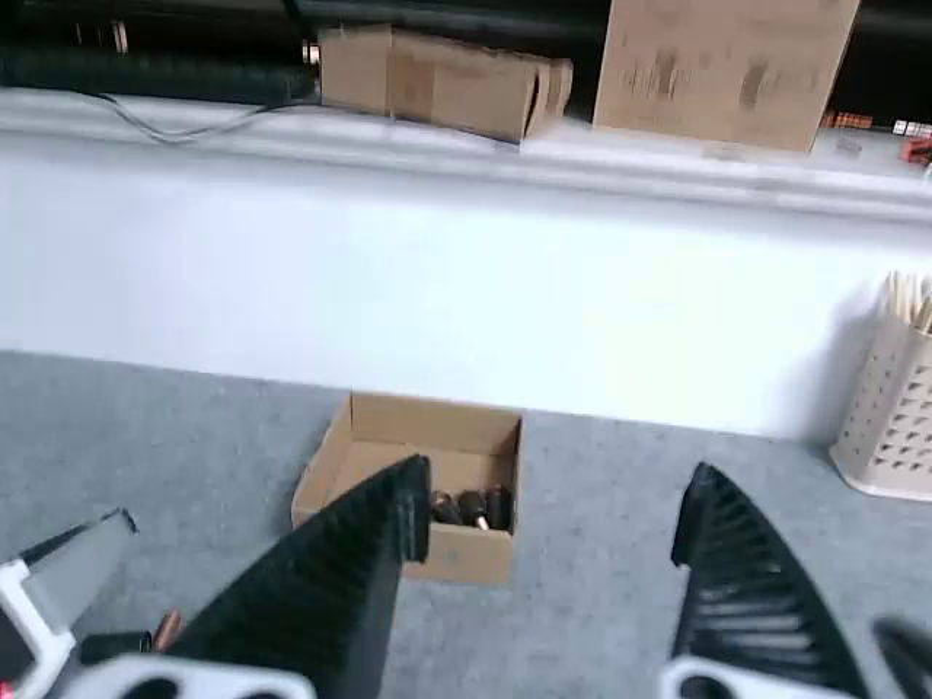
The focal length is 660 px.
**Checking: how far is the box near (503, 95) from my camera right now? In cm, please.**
~49.1 centimeters

